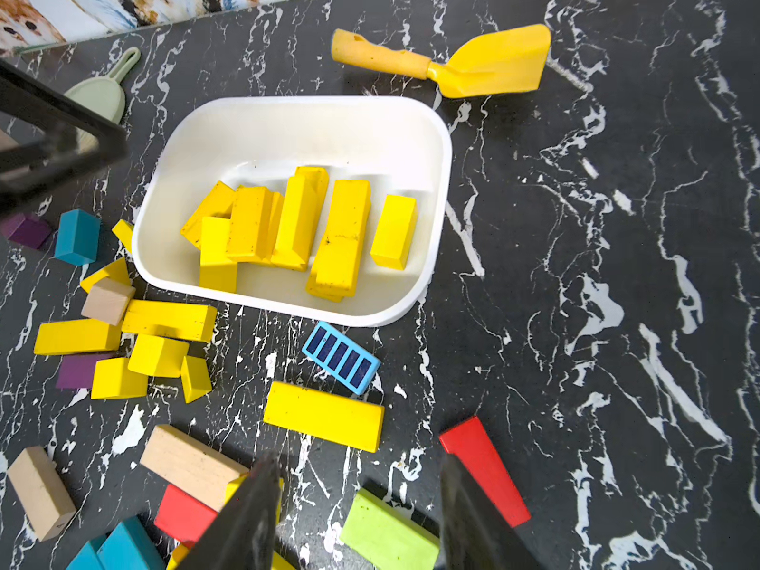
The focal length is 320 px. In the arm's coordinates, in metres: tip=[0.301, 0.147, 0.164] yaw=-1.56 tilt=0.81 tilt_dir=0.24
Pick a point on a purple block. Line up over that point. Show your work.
Purple block: pixel (77, 365)
Going straight down, the gripper lands at: (409, 431)
Offset right in the picture ≈ -0.309 m
Offset up in the picture ≈ 0.047 m
Picture right, in the arm's axes = (cos(yaw), sin(yaw)) = (cos(-1.56), sin(-1.56)) = (0.011, -1.000)
Picture up, in the arm's axes = (-sin(yaw), cos(yaw)) = (1.000, 0.011)
Move = offset right · picture right + offset up · picture up = -0.309 · (0.011, -1.000) + 0.047 · (1.000, 0.011) = (0.044, 0.310) m
Goal = tip + move = (0.301, 0.147) + (0.044, 0.310) = (0.345, 0.457) m
Distance to move = √(0.044² + 0.310²) = 0.313 m
Lined up already (within 0.02 m)? 0.313 ≥ 0.02, so no
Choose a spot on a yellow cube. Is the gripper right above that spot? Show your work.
Yellow cube: pixel (156, 359)
Going straight down, the gripper lands at: (409, 431)
Offset right in the picture ≈ -0.203 m
Offset up in the picture ≈ 0.049 m
Picture right, in the arm's axes = (cos(yaw), sin(yaw)) = (cos(-1.56), sin(-1.56)) = (0.011, -1.000)
Picture up, in the arm's axes = (-sin(yaw), cos(yaw)) = (1.000, 0.011)
Move = offset right · picture right + offset up · picture up = -0.203 · (0.011, -1.000) + 0.049 · (1.000, 0.011) = (0.047, 0.204) m
Goal = tip + move = (0.301, 0.147) + (0.047, 0.204) = (0.348, 0.351) m
Distance to move = √(0.047² + 0.204²) = 0.209 m
Lined up (within 0.02 m)? 0.209 ≥ 0.02, so no
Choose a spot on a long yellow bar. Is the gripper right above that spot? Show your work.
Long yellow bar: pixel (327, 416)
Going straight down, the gripper lands at: (409, 431)
Offset right in the picture ≈ -0.058 m
Offset up in the picture ≈ 0.010 m
Picture right, in the arm's axes = (cos(yaw), sin(yaw)) = (cos(-1.56), sin(-1.56)) = (0.011, -1.000)
Picture up, in the arm's axes = (-sin(yaw), cos(yaw)) = (1.000, 0.011)
Move = offset right · picture right + offset up · picture up = -0.058 · (0.011, -1.000) + 0.010 · (1.000, 0.011) = (0.009, 0.058) m
Goal = tip + move = (0.301, 0.147) + (0.009, 0.058) = (0.310, 0.205) m
Distance to move = √(0.009² + 0.058²) = 0.059 m
Lined up (within 0.02 m)? 0.059 ≥ 0.02, so no
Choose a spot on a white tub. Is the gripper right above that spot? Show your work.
White tub: pixel (245, 141)
Going straight down, the gripper lands at: (409, 431)
Offset right in the picture ≈ -0.143 m
Offset up in the picture ≈ 0.241 m
Picture right, in the arm's axes = (cos(yaw), sin(yaw)) = (cos(-1.56), sin(-1.56)) = (0.011, -1.000)
Picture up, in the arm's axes = (-sin(yaw), cos(yaw)) = (1.000, 0.011)
Move = offset right · picture right + offset up · picture up = -0.143 · (0.011, -1.000) + 0.241 · (1.000, 0.011) = (0.239, 0.146) m
Goal = tip + move = (0.301, 0.147) + (0.239, 0.146) = (0.540, 0.293) m
Distance to move = √(0.239² + 0.146²) = 0.280 m
Lined up (within 0.02 m)? 0.280 ≥ 0.02, so no
